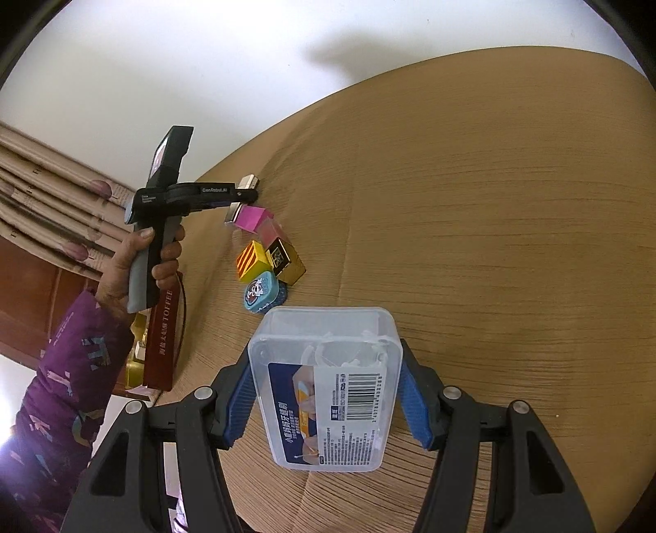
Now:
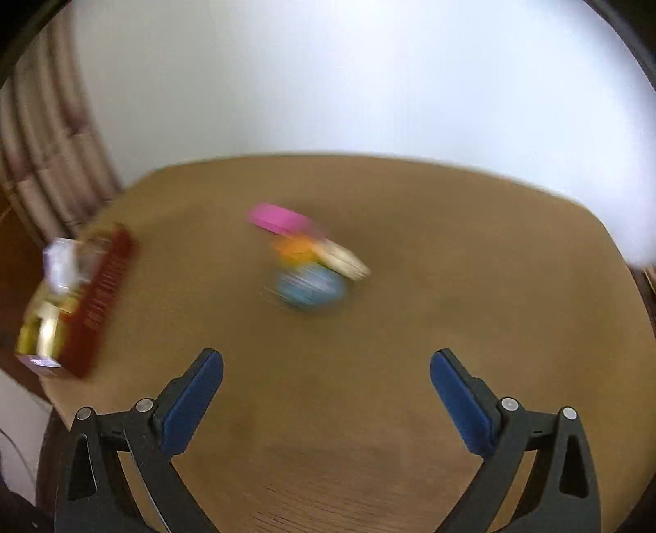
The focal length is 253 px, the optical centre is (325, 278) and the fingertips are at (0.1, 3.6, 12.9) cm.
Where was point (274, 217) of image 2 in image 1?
[247, 220]
